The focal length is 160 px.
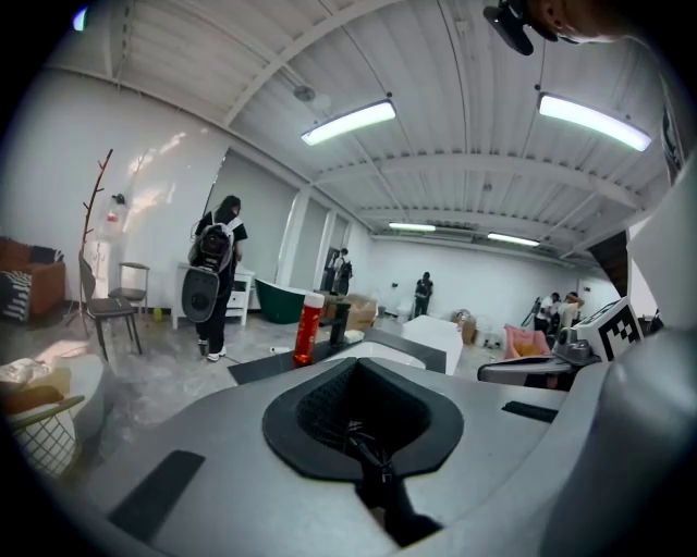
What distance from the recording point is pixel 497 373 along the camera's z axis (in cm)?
13.4

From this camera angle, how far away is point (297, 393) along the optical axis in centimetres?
6.1

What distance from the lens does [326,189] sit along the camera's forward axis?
3411 mm

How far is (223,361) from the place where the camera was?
126.4cm

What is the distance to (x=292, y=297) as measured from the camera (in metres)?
2.574

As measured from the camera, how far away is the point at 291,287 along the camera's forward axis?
339.3 centimetres

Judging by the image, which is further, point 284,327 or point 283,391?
point 284,327

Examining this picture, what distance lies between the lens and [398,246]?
16.515 feet

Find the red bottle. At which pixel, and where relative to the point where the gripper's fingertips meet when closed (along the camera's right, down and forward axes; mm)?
[309, 327], offset (-138, 94, 349)

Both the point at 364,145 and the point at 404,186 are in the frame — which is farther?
the point at 404,186

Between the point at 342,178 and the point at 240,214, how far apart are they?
192.5 centimetres

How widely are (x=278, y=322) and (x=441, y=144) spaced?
142.97 inches

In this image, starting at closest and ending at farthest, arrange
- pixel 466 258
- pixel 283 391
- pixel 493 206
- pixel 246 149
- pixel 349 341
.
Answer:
pixel 283 391
pixel 349 341
pixel 246 149
pixel 493 206
pixel 466 258

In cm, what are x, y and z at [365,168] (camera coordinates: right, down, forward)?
(18.1, -183.3, 245.6)

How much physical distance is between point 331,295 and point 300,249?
1.221 metres

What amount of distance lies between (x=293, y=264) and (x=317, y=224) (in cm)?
116.2

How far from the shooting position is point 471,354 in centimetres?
278.3

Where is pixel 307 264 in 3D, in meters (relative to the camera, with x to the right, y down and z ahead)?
(-1.084, -0.294, 3.731)
